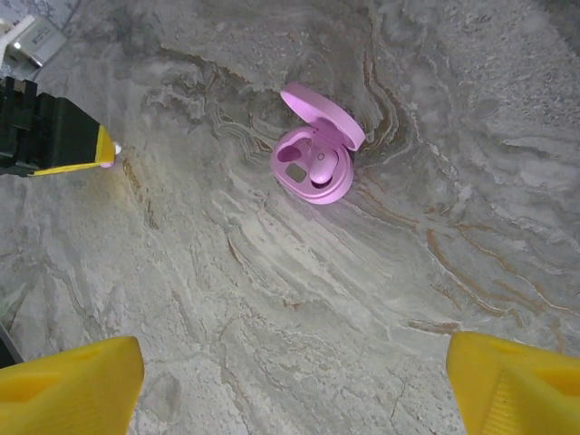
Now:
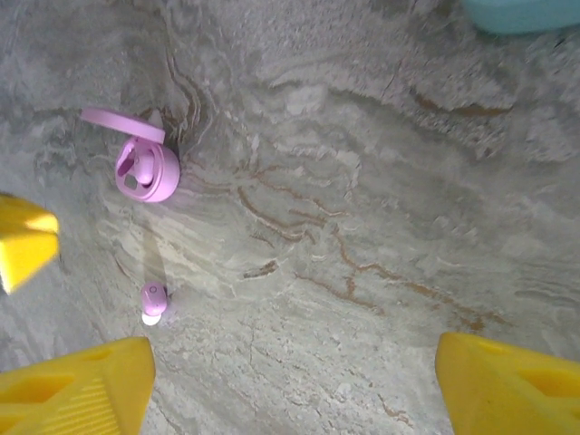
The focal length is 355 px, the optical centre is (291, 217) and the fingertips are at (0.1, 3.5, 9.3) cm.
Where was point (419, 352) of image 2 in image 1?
out of view
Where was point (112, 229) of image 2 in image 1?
[233, 206]
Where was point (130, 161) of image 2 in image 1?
[294, 149]
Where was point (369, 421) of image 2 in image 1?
out of view
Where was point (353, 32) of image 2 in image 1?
out of view
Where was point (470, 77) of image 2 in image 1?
out of view
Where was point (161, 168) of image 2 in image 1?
[344, 174]
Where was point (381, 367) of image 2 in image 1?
out of view
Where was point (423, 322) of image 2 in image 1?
out of view
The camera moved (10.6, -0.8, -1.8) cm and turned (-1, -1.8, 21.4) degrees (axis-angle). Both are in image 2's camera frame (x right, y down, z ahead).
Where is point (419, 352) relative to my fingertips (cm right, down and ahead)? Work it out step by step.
Same point in image 1: out of view, so can't triangulate
Estimated depth ~ 13.9 cm
Right of the camera = (x - centre x) * depth / focal length = (419 - 291) * 13.9 / 355 = 5.0 cm
Down from the camera = (y - centre y) * depth / focal length = (352 - 217) * 13.9 / 355 = 5.3 cm
Offset = (right, down, depth) - fingertips = (5.0, 5.3, 13.9) - (0.1, 3.5, 9.3) = (4.9, 1.8, 4.6) cm
Would the fingertips close on that exact spot? no
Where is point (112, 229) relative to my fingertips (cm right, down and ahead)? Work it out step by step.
Same point in image 1: (233, 206)
Lens distortion: small
Without the rotation = (233, 206) rotated by (1, 1.8, -21.4) degrees = (243, 220)
Disparity in x = 243 - 112 = 131 px
Pixels from centre = 243 - 291 = -48 px
Depth = (focal length * move right - pixels from centre * move ahead) / disparity = (355 * 10.6 - (-48) * (-1.8)) / 131 = (3763 - 86.4) / 131 = 3676.6 / 131 = 28.1 cm
Right of the camera = (x - centre x) * depth / focal length = (112 - 291) * 28.1 / 355 = -14.2 cm
Down from the camera = (y - centre y) * depth / focal length = (229 - 217) * 28.1 / 355 = 0.9 cm
Offset = (right, down, depth) - fingertips = (-14.2, 0.9, 28.1) - (0.1, 3.5, 9.3) = (-14.3, -2.6, 18.8) cm
Would the fingertips close on that exact spot? no
